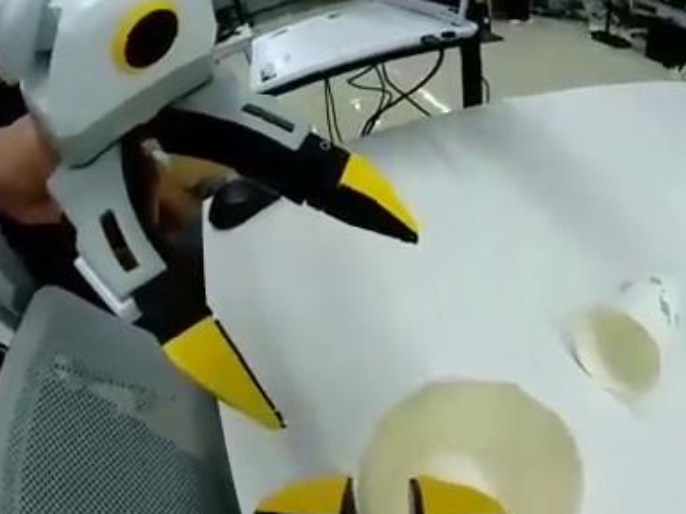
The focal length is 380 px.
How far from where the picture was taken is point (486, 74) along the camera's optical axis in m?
2.22

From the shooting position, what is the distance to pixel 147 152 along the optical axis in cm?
16.1

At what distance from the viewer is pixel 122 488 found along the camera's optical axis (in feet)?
0.61

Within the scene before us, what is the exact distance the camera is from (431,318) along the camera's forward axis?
0.29 metres

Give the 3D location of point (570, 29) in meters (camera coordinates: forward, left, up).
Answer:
(3.071, -2.432, 2.667)

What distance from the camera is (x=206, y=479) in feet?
0.81

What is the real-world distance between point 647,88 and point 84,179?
0.91 m

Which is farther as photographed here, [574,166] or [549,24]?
[549,24]

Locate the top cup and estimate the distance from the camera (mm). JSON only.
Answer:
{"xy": [624, 348], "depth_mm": 193}

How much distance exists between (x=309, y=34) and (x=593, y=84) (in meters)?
2.45

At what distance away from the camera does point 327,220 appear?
41.0 cm

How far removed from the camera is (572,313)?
0.870 ft

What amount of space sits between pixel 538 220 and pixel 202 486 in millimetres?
393

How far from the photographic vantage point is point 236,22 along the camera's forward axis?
185.99 inches

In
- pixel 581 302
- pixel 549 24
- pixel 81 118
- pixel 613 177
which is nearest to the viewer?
pixel 81 118

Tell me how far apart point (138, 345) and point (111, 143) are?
20.2cm

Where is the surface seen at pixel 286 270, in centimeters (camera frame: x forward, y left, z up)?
(37.1, 5.6, -1.3)

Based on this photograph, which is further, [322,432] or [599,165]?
[599,165]
